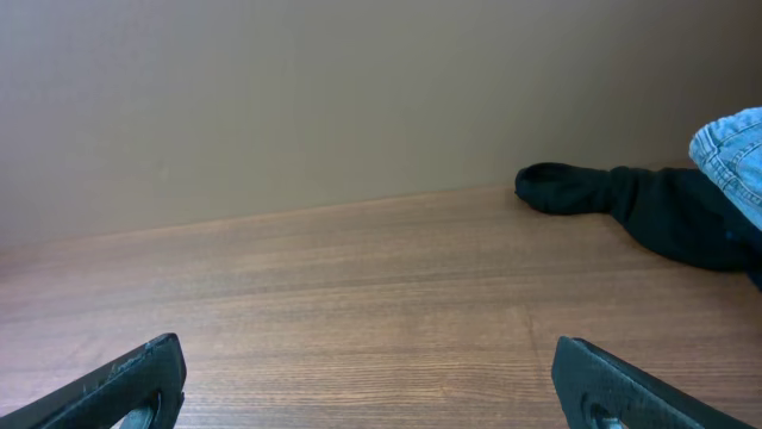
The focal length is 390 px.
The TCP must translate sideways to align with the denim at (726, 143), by 29.6 centimetres to the right.
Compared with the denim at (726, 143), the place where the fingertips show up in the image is lower.
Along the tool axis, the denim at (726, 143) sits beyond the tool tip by 25.1 centimetres.
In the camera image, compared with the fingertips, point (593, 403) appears lower.
